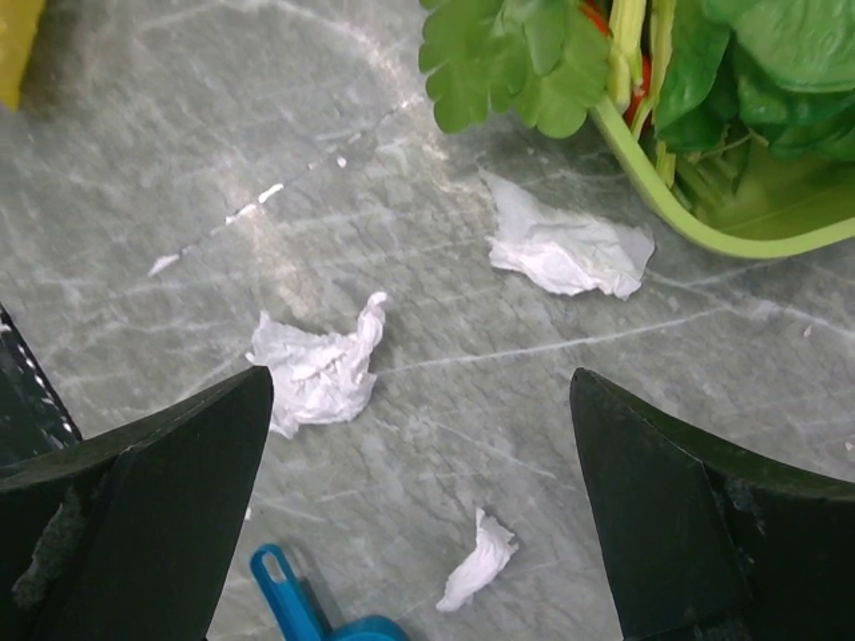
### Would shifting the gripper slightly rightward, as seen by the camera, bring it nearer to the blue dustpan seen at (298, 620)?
No.

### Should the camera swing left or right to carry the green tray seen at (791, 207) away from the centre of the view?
Left.

